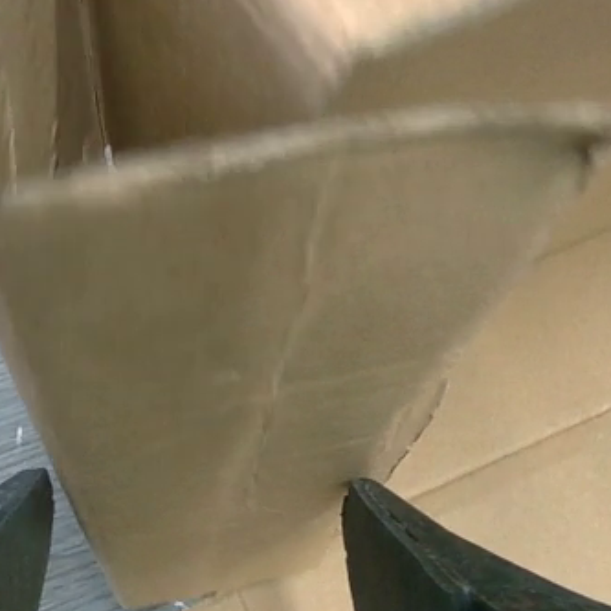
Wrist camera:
gripper pushed 13 centimetres where it points... still short of the paper box located at column 606, row 437?
Nope.
how far is the paper box located at column 606, row 437 off the gripper centerline, left or right? Answer in centimeters. Roughly is fine. Spell it out.
Fourteen centimetres right.
